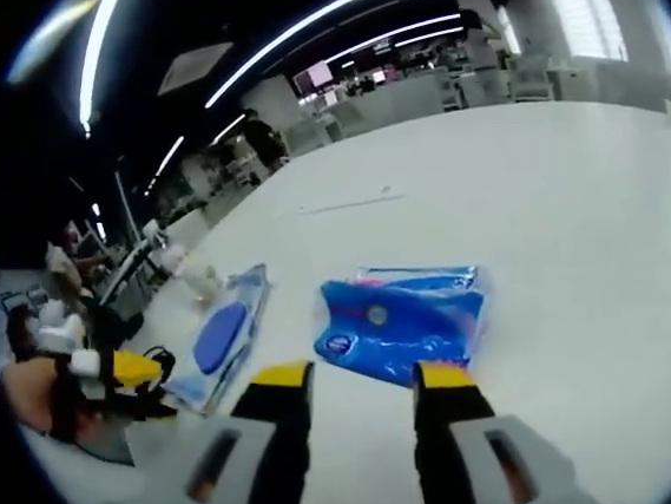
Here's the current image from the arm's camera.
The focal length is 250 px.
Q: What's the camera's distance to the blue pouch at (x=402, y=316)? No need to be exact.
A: Around 18 centimeters.
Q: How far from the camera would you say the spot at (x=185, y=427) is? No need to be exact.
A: Around 20 centimeters.
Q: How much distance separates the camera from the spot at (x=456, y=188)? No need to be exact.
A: Around 31 centimeters.
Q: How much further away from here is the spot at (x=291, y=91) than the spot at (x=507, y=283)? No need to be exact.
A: Around 448 centimeters.
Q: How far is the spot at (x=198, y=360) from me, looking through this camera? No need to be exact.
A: Around 26 centimeters.
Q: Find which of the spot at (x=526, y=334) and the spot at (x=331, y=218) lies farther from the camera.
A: The spot at (x=331, y=218).
